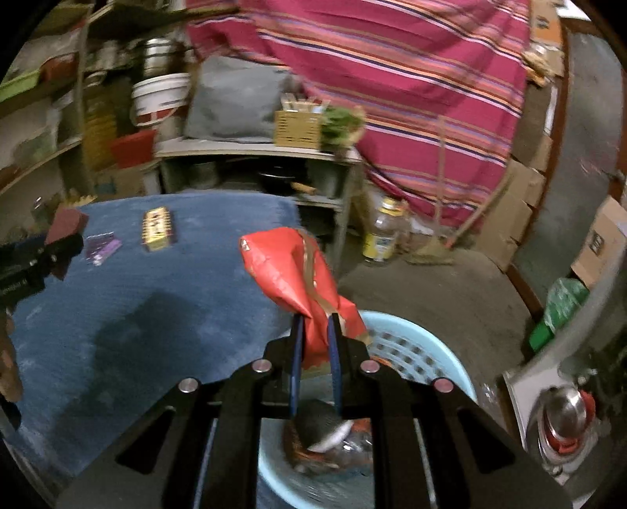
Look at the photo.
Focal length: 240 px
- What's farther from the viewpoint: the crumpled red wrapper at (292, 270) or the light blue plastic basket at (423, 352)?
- the light blue plastic basket
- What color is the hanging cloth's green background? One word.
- Pink
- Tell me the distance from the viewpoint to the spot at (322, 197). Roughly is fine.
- approx. 887 millimeters
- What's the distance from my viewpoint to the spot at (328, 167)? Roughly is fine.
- approx. 833 millimeters
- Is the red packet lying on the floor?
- No, it is held between the gripper's jaws above a basket.
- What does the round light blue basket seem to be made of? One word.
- Plastic
